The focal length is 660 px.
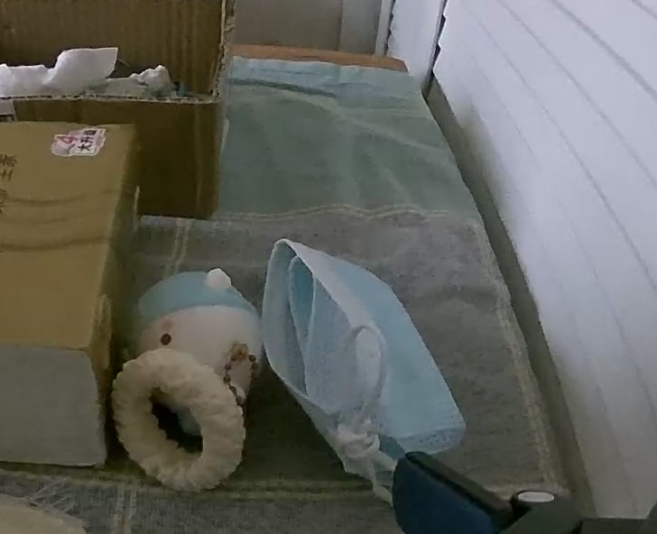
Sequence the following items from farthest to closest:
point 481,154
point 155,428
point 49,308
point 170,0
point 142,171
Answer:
point 481,154 > point 170,0 > point 142,171 > point 155,428 > point 49,308

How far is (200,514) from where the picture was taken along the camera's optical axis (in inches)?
7.82

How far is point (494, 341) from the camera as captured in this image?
10.95 inches

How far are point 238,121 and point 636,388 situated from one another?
27.2 cm

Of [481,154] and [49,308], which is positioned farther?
[481,154]

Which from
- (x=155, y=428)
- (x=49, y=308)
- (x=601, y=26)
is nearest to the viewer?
(x=49, y=308)

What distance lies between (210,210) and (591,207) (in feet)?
0.57

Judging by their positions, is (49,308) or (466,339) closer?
(49,308)

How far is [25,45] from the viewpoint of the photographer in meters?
0.38

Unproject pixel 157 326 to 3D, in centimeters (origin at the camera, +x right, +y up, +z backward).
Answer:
(-5.4, -1.9, -20.7)

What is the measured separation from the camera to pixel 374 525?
0.673 ft

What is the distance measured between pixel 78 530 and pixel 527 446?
6.38 inches

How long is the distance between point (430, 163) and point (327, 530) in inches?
9.36

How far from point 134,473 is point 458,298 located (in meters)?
0.16

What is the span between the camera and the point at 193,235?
1.004ft

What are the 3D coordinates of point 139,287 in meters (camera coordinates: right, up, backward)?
(-0.078, -0.008, -0.272)

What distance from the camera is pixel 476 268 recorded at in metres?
0.31

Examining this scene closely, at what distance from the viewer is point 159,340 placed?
20.4 cm

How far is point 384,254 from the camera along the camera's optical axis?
306 mm

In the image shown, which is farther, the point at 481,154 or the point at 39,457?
the point at 481,154

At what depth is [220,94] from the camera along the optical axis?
0.947ft

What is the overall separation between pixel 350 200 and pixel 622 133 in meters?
0.14

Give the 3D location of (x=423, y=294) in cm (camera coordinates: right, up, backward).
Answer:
(4.1, -1.1, -29.0)
